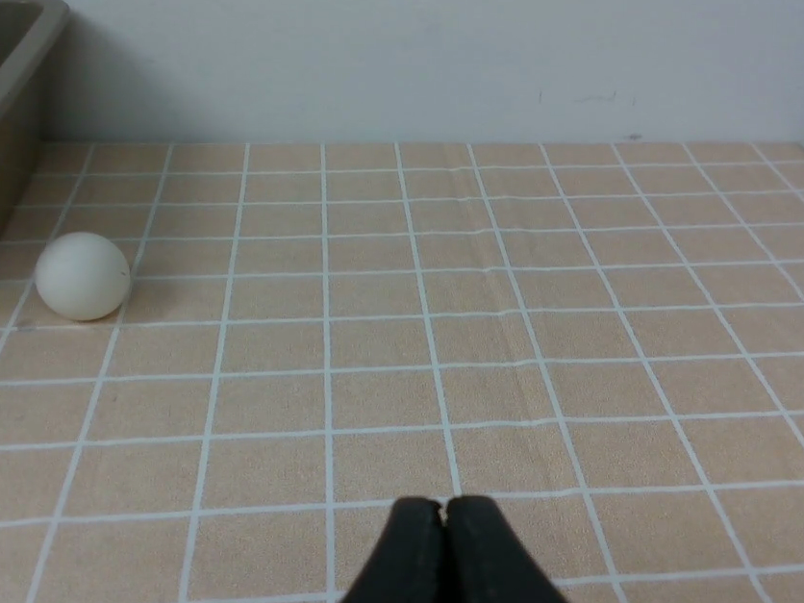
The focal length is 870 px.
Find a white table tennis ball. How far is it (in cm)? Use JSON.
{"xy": [82, 274], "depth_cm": 39.0}
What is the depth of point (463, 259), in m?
0.458
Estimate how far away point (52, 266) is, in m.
0.390
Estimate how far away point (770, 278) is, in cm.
44.6
